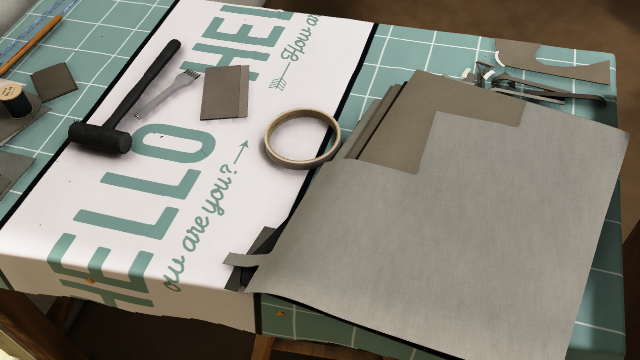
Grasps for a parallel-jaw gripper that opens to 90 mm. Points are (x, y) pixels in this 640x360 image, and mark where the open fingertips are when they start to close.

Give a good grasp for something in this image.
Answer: [[126, 91], [156, 96]]

